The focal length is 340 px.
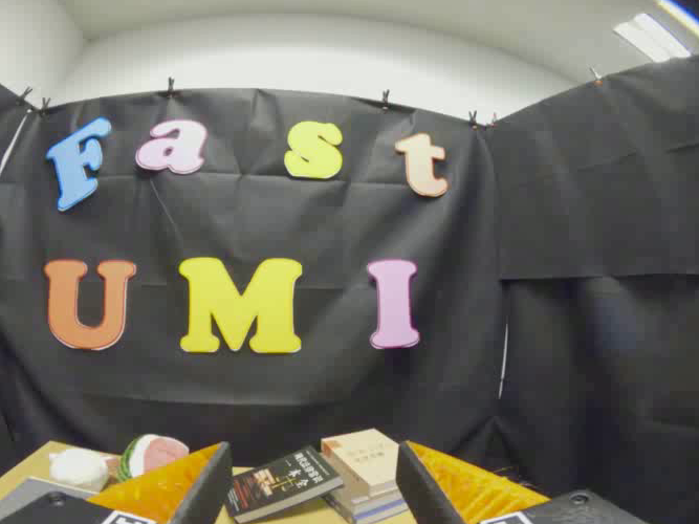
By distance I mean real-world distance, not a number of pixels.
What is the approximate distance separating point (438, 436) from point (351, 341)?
20.09 inches

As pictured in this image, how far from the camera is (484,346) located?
1.065 meters

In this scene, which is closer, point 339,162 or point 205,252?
point 205,252

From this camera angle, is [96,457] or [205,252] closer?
[96,457]

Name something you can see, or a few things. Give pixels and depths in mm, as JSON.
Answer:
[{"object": "dark book", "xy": [281, 484], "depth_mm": 555}]

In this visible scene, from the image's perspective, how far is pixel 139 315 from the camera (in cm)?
84.3

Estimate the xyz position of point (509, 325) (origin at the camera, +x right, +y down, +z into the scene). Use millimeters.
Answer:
(570, 241, 1078)

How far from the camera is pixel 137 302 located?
2.788ft

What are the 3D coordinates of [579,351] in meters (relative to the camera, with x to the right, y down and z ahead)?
(0.689, 0.277, 0.795)

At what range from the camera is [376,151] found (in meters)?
1.147

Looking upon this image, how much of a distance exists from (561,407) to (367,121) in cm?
130.2

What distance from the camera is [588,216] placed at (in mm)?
812

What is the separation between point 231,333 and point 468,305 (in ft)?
2.522

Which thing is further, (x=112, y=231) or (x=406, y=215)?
(x=406, y=215)

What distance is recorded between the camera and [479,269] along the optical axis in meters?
1.114

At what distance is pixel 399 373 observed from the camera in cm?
101.6

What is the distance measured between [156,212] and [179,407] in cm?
68.5

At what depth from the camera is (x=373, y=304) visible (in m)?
1.029
